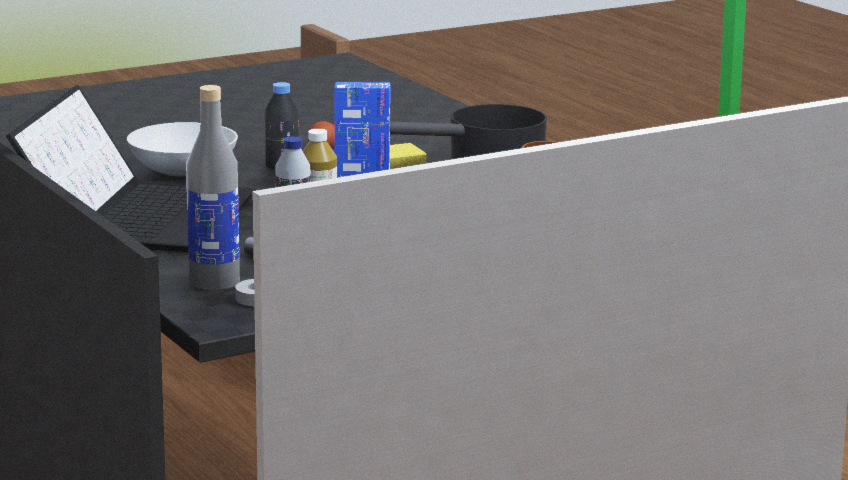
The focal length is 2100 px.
**Measured side to side, is the bottle seen at (212,201) larger than 0.05 meters? Yes or no?**
Yes.

**From where this photo was taken, how far away is the pot (m)?**
3.6 meters, roughly.

**How far back from the lens is the laptop (m)?**
3.5 meters or so.

**If you measured the bottle seen at (212,201) with a tape, what would you get along its longest side (m)?**
About 0.3 meters.

